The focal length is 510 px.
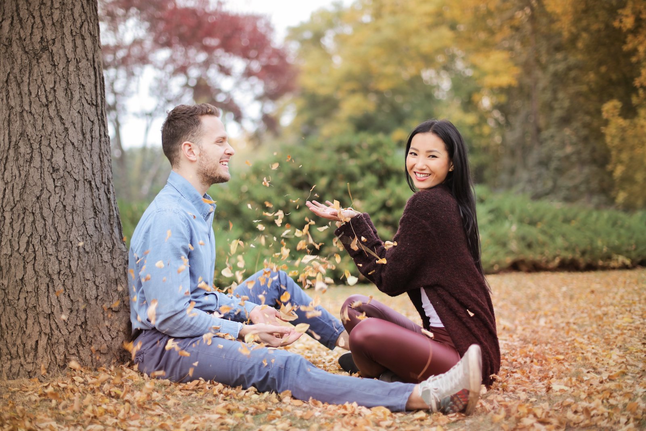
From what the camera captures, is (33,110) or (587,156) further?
(587,156)

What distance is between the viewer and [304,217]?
733 cm

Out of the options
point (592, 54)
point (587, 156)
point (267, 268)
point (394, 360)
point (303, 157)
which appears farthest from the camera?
point (587, 156)

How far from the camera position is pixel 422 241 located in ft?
8.35

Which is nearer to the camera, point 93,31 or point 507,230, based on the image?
point 93,31

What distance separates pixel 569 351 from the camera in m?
3.60

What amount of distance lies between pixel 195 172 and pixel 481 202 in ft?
23.2

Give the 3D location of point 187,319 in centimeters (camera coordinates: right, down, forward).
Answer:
(-68, 52, 254)

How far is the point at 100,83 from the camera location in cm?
300

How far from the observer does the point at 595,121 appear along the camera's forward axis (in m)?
11.7

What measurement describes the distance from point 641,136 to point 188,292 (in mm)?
10117

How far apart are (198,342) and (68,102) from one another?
1526 mm

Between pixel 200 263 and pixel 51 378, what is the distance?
0.98 metres

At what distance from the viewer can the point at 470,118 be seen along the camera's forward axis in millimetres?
16469

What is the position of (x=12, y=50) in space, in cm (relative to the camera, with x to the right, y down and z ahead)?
(-169, -90, 275)

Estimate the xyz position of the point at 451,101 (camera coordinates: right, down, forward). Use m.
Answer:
(5.07, -4.46, 19.86)

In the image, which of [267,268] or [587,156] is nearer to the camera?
[267,268]

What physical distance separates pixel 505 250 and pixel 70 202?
21.2 ft

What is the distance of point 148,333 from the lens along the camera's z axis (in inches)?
107

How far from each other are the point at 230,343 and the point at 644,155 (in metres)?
10.8

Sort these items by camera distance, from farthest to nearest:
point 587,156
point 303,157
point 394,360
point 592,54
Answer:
point 587,156
point 592,54
point 303,157
point 394,360

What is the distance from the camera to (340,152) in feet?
24.8

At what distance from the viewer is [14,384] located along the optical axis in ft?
8.53
